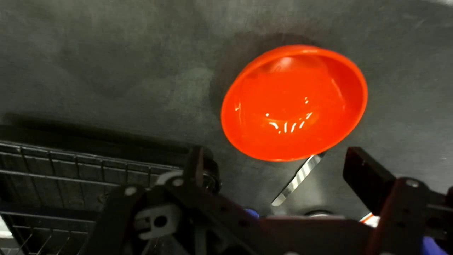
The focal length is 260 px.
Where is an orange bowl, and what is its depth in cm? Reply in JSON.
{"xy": [294, 104], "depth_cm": 29.1}
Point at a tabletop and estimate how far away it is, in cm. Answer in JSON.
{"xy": [142, 74], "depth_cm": 27.1}
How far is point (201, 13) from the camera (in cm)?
23.2
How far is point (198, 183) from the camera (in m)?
0.129
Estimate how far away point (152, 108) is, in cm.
30.2
